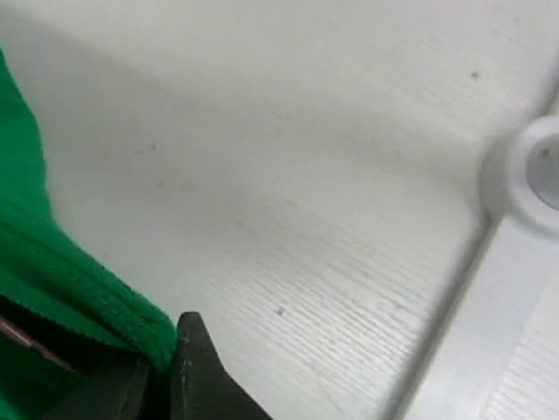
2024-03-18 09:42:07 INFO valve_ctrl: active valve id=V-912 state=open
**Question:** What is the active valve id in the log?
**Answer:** The active valve id is V-912.

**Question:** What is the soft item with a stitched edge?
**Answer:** It looks like a piece of green fabric, possibly a garment.

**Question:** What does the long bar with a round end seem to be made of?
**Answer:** It seems to be made of plastic or painted metal.

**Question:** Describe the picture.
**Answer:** A dark gripper is at the bottom next to green cloth, above a pale, speckled surface with a white bar with a round end on the right.

**Question:** Less than 500 mm between the lens and the spot at (327,32)? Write 1 for yes and 0 for no.
**Answer:** 1

**Question:** How far away from the viewer does the spot located at (324,90) sit (mm)?
**Answer:** 339 mm.

**Question:** Where along the depth axis is the spot at (141,153), counting from the camera (mm)?
**Answer:** 324 mm.

